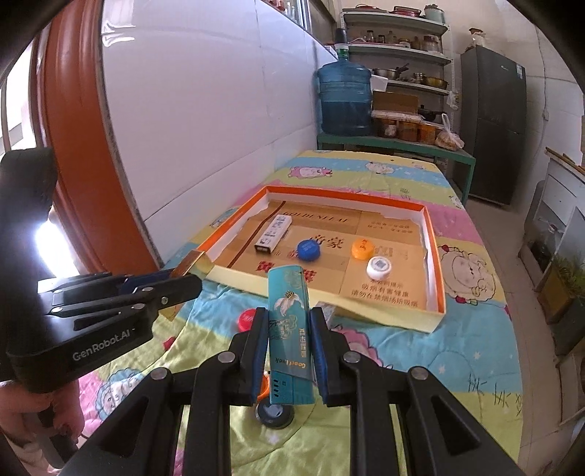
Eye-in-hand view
[request] what depth is pixel (325, 143) at
[reply] 40.6 inches, roughly.
[request] what depth is pixel (184, 300) at
[reply] 5.7 inches, roughly.
[request] what depth is pixel (337, 368) at
[reply] 2.9 inches, roughly.
